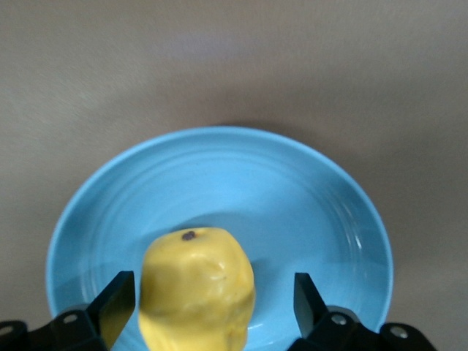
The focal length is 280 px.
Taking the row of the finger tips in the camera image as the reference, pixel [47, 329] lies below it.
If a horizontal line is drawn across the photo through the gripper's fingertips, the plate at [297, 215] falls above it.
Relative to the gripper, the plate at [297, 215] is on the right.
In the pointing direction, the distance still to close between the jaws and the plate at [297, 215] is 0.017 m.
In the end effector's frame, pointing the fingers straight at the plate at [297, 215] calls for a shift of 0.050 m right and 0.034 m up.
